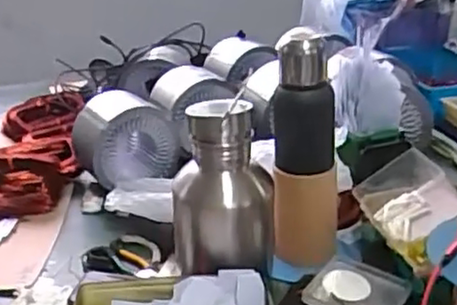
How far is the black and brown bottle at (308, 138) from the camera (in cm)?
83.6
